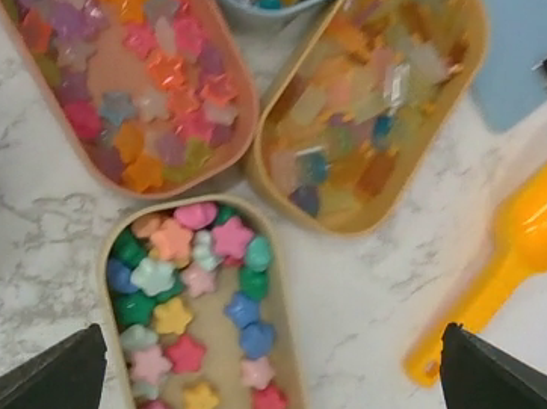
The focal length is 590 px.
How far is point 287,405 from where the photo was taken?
368 mm

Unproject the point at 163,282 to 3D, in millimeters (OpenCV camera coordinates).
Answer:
(-61, 44, 328)

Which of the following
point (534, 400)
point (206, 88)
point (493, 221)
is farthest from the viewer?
point (493, 221)

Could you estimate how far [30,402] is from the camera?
10.3cm

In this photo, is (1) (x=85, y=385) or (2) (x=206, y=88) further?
(2) (x=206, y=88)

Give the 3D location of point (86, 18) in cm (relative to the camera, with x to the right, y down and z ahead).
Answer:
(-10.2, -10.1, 33.4)

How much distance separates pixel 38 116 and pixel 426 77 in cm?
24.6

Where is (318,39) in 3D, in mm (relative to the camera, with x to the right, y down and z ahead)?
(28, -102, 381)

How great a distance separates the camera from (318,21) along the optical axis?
371mm

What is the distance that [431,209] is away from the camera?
43.2cm

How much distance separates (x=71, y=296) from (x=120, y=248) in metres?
0.045

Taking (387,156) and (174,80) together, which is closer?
(174,80)

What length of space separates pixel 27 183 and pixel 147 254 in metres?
0.077

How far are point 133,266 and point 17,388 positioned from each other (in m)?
0.234

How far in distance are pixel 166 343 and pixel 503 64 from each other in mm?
319

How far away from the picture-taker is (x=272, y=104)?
341mm

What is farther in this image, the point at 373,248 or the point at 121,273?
the point at 373,248

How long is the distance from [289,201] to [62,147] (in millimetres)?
137

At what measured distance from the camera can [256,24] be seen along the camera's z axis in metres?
0.365

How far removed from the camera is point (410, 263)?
42.5 cm

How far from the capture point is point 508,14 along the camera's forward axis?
1.487 feet

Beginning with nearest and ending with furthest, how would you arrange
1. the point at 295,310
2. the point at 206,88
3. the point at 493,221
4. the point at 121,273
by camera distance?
the point at 121,273, the point at 206,88, the point at 295,310, the point at 493,221

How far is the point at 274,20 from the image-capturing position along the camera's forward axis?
36.0 cm
